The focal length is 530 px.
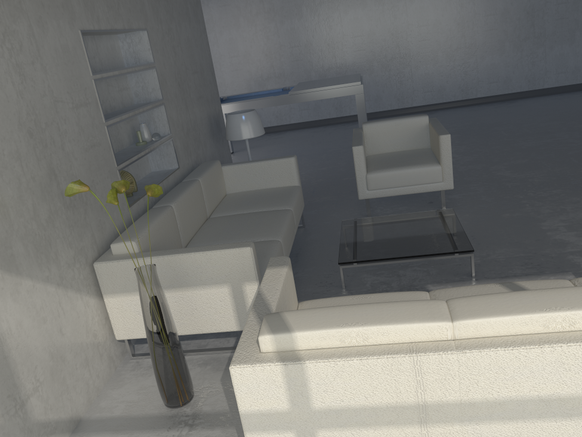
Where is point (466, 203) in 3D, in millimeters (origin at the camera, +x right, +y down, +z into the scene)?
(1413, -120, 4246)

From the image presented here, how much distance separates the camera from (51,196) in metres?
2.37

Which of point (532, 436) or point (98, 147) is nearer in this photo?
point (532, 436)

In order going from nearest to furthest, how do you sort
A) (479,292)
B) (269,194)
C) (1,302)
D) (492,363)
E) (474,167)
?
(492,363) < (1,302) < (479,292) < (269,194) < (474,167)

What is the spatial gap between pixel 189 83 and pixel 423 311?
338 centimetres

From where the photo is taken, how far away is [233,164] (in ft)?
13.8

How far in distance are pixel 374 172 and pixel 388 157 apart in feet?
1.27

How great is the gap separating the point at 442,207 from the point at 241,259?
227 cm

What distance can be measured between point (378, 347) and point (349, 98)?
7.46 metres

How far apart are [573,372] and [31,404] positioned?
1.93 m

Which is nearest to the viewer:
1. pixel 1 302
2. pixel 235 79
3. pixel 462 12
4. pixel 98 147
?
pixel 1 302

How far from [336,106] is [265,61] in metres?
1.36

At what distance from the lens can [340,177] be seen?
561 centimetres

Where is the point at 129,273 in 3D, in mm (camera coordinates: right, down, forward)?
(-782, 267, 2578)

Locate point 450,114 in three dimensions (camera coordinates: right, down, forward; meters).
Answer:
(2.41, -1.57, 7.99)

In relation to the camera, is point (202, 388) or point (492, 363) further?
point (202, 388)

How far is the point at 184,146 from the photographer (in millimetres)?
4112

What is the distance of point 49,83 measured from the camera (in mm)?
2444

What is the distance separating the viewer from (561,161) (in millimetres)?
4909

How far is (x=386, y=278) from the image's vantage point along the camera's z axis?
3230 millimetres

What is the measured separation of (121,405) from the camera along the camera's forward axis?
8.07 feet

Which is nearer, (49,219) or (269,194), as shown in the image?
(49,219)

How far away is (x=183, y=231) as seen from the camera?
3.25 m
